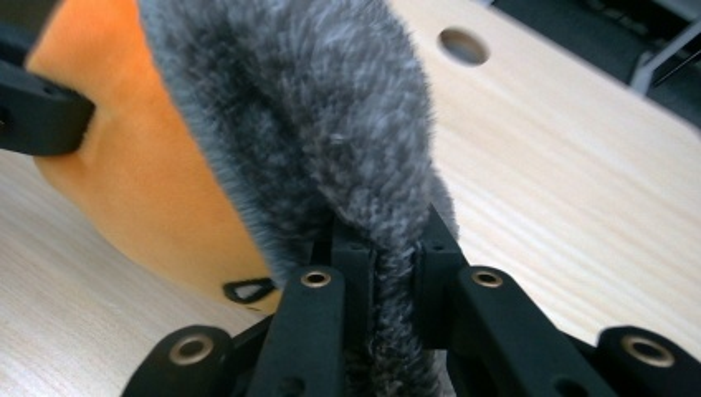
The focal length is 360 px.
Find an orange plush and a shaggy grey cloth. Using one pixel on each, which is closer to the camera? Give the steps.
Orange plush: pixel (134, 177), depth ≈ 11.6 cm
Shaggy grey cloth: pixel (293, 75), depth ≈ 7.2 cm
Depths: 7.2 < 11.6
Closer to the camera: shaggy grey cloth
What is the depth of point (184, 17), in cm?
7.7
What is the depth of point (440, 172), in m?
0.253
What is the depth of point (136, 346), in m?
0.163
